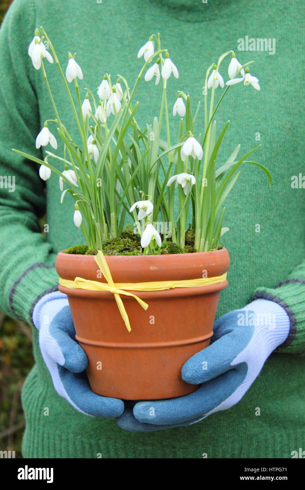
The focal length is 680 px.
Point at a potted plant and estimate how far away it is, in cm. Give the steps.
Pixel: (158, 215)
Endpoints: (146, 397), (149, 38)
Apparent size = √((149 − 146)² + (397 − 38)²) = 359 px
Actual size ≈ 35.8 cm
Distance = focal length × actual size ÷ apparent size = 680 × 35.8 ÷ 359 = 67.8 cm
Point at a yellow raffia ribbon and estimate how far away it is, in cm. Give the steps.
Pixel: (132, 286)
Endpoints: (60, 284), (223, 281)
Apparent size = √((223 − 60)² + (284 − 281)²) = 163 px
Actual size ≈ 15.3 cm
Distance = focal length × actual size ÷ apparent size = 680 × 15.3 ÷ 163 = 63.8 cm
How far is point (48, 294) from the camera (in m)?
0.834
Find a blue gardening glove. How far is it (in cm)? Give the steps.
Pixel: (218, 369)
Endpoints: (139, 431), (284, 310)
Apparent size = √((284 − 139)² + (431 − 310)²) = 189 px
Actual size ≈ 19.3 cm
Distance = focal length × actual size ÷ apparent size = 680 × 19.3 ÷ 189 = 69.4 cm
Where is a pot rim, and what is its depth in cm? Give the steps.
Pixel: (150, 257)
Endpoints: (57, 253), (228, 253)
Apparent size = 228 − 57 = 171 px
Actual size ≈ 16.4 cm
Distance = focal length × actual size ÷ apparent size = 680 × 16.4 ÷ 171 = 65.2 cm
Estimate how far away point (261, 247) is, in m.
0.857
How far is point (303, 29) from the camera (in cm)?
87.5
